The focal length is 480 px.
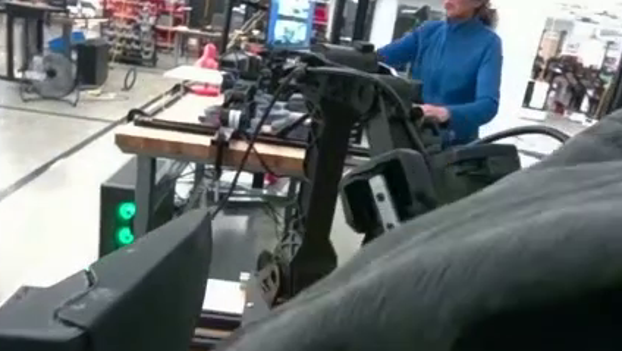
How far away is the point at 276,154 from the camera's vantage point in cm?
162.2

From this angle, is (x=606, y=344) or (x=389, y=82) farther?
(x=389, y=82)

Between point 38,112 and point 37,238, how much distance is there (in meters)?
2.641

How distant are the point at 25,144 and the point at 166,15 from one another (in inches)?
97.92

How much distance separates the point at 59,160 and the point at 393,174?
3892 millimetres

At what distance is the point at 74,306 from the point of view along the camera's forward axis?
0.212 feet

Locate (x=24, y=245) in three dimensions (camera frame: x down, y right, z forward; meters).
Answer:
(0.372, -1.519, 2.505)

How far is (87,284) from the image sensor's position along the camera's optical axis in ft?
0.233

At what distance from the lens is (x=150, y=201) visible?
6.121 ft

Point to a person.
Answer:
(454, 53)

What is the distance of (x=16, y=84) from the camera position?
5.402 m

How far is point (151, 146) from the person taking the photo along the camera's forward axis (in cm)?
166.4

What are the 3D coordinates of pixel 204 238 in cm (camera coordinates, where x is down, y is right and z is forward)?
(1.3, -2.3, 10.2)

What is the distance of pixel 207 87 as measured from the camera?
2168mm

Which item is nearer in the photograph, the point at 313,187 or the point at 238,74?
the point at 313,187

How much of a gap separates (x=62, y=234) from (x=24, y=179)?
2.809ft

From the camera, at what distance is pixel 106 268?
7.6 cm

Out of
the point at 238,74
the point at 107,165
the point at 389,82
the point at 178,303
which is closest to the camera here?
the point at 178,303
